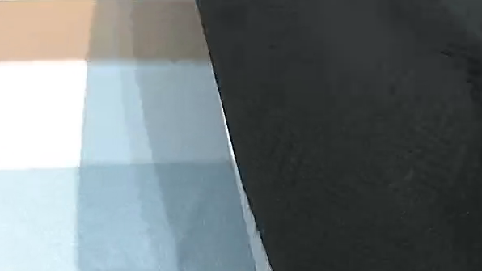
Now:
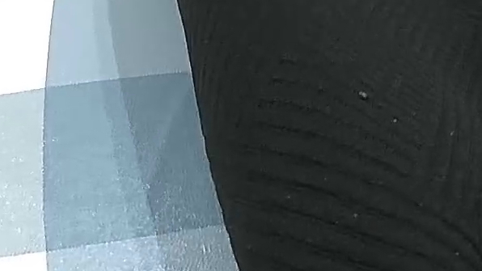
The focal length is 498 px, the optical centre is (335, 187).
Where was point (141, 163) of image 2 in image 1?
[164, 241]
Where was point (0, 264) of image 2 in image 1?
out of view
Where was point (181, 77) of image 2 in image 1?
[205, 169]
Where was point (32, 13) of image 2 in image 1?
[66, 86]
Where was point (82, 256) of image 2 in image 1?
out of view
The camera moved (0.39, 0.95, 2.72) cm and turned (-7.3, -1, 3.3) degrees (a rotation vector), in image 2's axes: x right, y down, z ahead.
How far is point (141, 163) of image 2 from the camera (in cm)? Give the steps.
In image 1: (164, 241)
Lens distortion: too large to triangulate
Estimated depth ≈ 16.5 cm
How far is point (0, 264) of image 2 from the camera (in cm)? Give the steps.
In image 1: out of view, so can't triangulate
Estimated depth ≈ 12.9 cm
